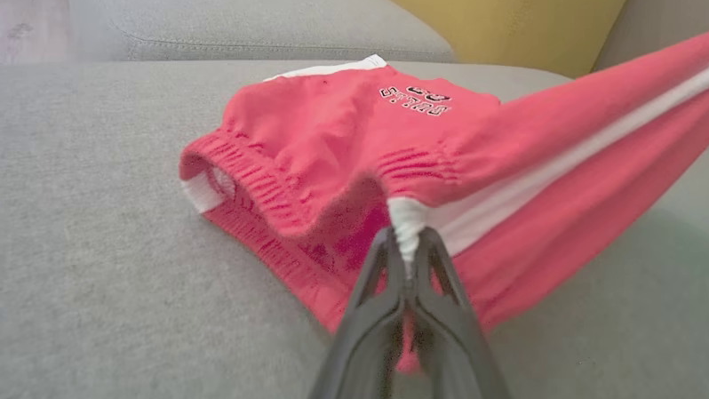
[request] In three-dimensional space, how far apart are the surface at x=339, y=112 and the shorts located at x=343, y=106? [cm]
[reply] That's roughly 1.3 cm.
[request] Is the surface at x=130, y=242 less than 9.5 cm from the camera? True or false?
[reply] False.
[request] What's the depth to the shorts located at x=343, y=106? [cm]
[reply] I'd estimate 26.8 cm.
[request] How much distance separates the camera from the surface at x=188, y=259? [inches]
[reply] I'd estimate 7.9 in.
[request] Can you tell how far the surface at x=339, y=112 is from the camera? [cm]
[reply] Estimated at 25.6 cm.
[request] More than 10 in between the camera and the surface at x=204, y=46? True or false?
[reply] True.
